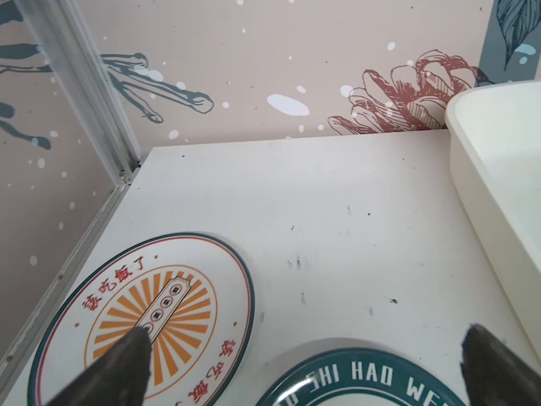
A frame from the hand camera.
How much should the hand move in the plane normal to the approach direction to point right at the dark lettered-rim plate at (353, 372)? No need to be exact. Just 4cm right and 15cm down.
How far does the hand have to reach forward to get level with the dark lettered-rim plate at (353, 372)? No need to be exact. Still 9cm.
